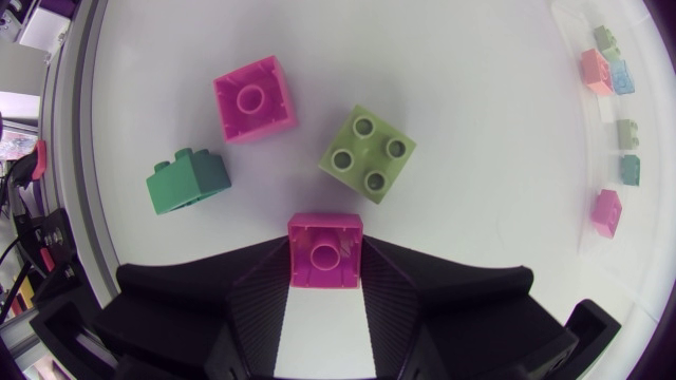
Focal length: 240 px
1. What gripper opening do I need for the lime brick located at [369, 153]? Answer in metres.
Looks like 0.031 metres.
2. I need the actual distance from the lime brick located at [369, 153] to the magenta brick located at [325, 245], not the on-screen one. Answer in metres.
Roughly 0.041 metres.
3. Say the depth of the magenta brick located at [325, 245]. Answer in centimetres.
I'd say 9.2 centimetres.
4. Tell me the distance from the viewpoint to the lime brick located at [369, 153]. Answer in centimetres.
Maybe 9.9 centimetres.
